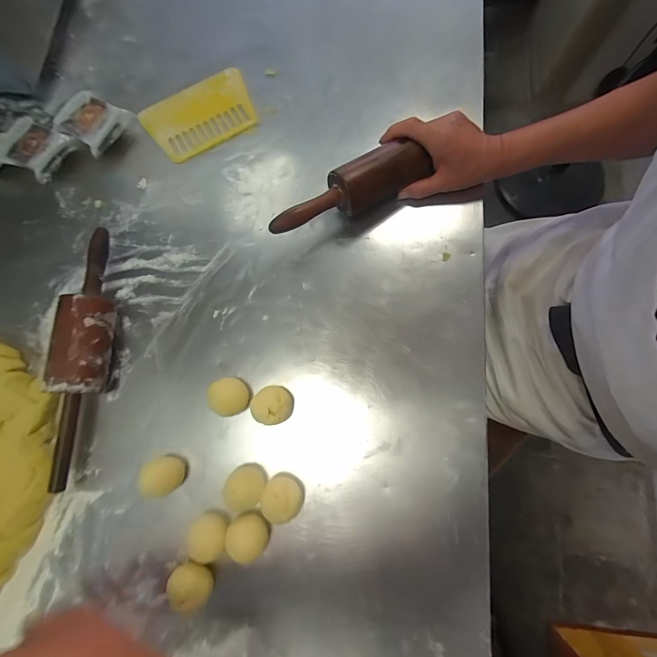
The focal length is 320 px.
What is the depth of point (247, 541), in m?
0.350
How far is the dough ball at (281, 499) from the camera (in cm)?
37.2
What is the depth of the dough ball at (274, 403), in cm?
39.3
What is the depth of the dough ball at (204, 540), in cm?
36.3
